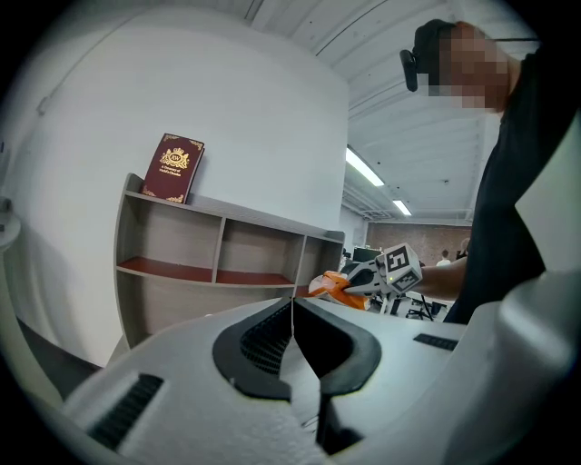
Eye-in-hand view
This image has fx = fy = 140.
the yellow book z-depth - no yellow book in this image
sensor-to-point column 215, row 303 distance - 50cm
lens-to-dark red book distance - 35cm
point column 354, row 251 distance to camera - 280cm
